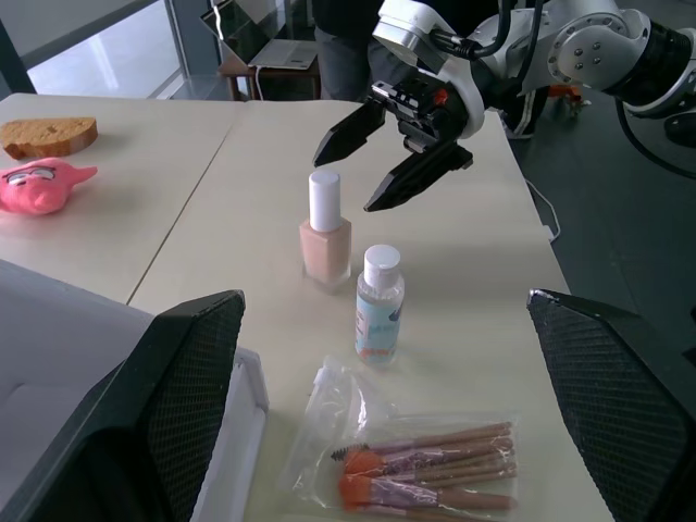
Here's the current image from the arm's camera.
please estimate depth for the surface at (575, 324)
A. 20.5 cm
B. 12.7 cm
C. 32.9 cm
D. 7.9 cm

D. 7.9 cm

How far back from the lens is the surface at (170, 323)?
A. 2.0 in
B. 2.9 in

B. 2.9 in

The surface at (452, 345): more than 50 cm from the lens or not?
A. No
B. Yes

A. No

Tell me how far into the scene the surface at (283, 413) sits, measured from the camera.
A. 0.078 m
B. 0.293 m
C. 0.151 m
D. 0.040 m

B. 0.293 m

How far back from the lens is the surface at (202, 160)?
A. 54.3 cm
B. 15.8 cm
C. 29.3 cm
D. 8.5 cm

A. 54.3 cm

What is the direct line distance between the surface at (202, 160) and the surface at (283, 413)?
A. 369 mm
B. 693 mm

A. 369 mm

